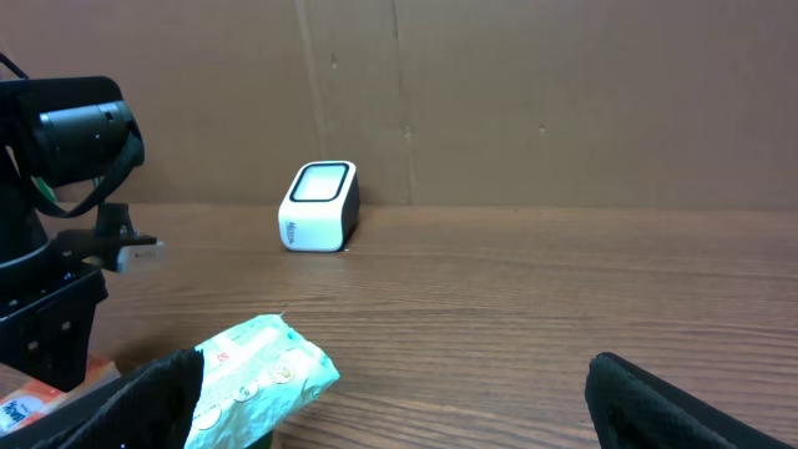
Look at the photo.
If this picture were projected onto a translucent screen, which side would the pale green packet seen at [269, 372] be on for someone watching from behind it: right or left? Return JSON.
Answer: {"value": "right"}
Suppose the pale green packet seen at [269, 372] gets bumped leftward in the photo. Does that move it toward the centre? Return JSON.
Answer: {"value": "no"}
